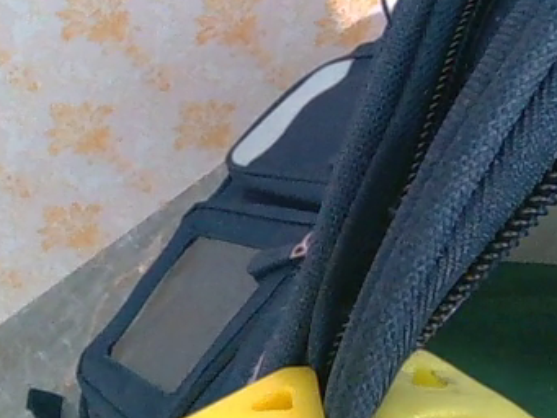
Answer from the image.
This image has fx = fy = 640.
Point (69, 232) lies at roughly fifty-six centimetres from the camera.
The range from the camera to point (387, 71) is nine centimetres.
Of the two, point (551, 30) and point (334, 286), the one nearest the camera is point (551, 30).
